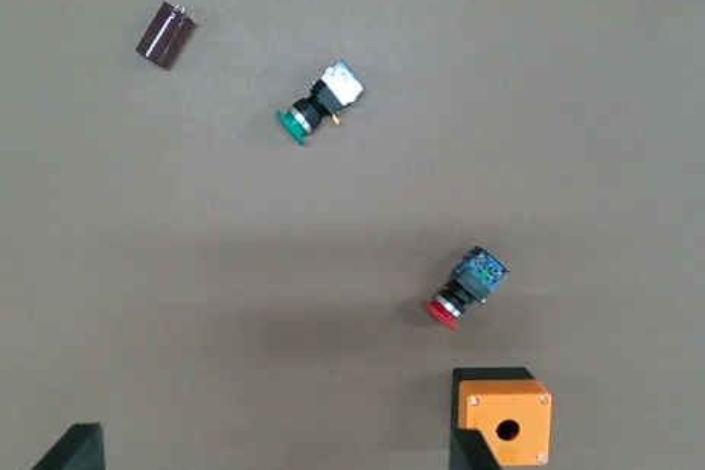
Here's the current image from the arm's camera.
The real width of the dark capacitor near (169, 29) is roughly 3 cm.
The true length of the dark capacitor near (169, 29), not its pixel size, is 5 cm.
